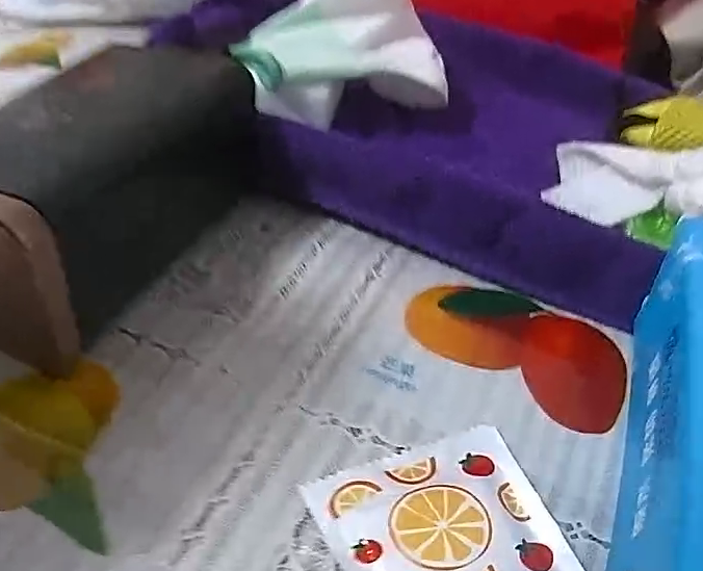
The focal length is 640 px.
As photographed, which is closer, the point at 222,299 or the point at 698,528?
the point at 698,528

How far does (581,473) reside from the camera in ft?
0.601

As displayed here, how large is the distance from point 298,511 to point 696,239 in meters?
0.149

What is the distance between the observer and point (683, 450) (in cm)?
12.7

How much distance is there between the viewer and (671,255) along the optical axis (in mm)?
199

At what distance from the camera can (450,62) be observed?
390 millimetres

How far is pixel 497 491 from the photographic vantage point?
0.572ft

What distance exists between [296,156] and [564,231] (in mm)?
105

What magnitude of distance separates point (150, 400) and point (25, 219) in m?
0.068

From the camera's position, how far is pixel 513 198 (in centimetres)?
22.7

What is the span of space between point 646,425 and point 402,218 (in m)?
0.119

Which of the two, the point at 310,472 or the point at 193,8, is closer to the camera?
the point at 310,472

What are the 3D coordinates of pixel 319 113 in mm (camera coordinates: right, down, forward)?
(-14, -79, 287)

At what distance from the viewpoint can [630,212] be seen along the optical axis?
253 mm

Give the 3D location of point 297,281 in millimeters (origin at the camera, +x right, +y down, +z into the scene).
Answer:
(-19, -2, 234)

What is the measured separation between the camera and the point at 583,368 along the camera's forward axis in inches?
8.51

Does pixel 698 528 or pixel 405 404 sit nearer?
pixel 698 528

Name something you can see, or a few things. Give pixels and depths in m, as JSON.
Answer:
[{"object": "small square orange-slice-print sachet", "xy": [446, 545], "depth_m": 0.159}]
